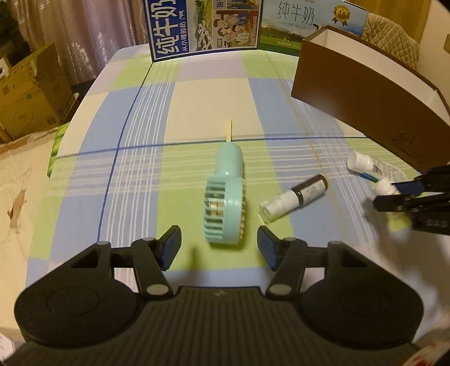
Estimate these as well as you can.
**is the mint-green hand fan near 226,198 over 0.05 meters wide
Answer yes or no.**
no

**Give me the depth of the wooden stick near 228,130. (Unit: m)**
0.298 meters

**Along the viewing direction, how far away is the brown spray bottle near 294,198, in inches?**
8.5 inches

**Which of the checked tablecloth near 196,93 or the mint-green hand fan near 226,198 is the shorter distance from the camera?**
the mint-green hand fan

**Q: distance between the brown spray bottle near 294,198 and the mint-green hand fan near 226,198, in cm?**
8.9 centimeters

